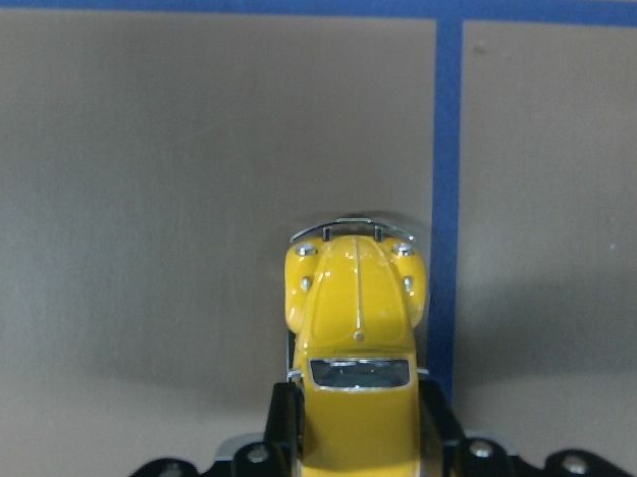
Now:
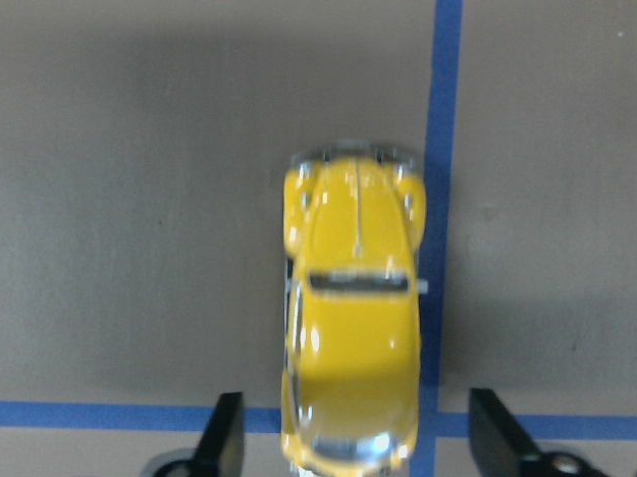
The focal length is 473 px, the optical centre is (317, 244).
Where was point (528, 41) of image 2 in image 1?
[521, 249]
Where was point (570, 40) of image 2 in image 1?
[562, 245]
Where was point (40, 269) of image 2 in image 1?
out of view
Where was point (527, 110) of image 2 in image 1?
[522, 315]
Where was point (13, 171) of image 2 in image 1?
[20, 400]
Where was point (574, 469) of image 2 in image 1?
on the gripper
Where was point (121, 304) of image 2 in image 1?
out of view
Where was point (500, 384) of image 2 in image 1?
out of view
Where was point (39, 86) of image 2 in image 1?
[42, 317]
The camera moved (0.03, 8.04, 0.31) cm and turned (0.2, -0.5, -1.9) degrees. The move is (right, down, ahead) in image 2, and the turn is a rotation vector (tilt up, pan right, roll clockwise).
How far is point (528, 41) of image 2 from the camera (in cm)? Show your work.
In image 1: (521, 249)
Lens distortion: small
Without the rotation = (521, 249) rotated by (-0.2, 0.5, 1.9) degrees = (526, 258)
Parallax in y = 258 - 41 = 217 px
Pixels from centre = 258 - 244 = 14 px
Depth = (focal length × move down - pixels from centre × move ahead) / parallax = (473 × 8.04 - 14 × 0.31) / 217 = (3802.92 - 4.34) / 217 = 3798.58 / 217 = 17.5 cm
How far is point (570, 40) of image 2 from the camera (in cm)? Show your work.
In image 1: (562, 245)
Lens distortion: small
Without the rotation = (562, 245) rotated by (-0.2, 0.5, 1.9) degrees = (567, 255)
Parallax in y = 255 - 40 = 215 px
Pixels from centre = 255 - 244 = 11 px
Depth = (focal length × move down - pixels from centre × move ahead) / parallax = (473 × 8.04 - 11 × 0.31) / 215 = (3802.92 - 3.41) / 215 = 3799.51 / 215 = 17.7 cm
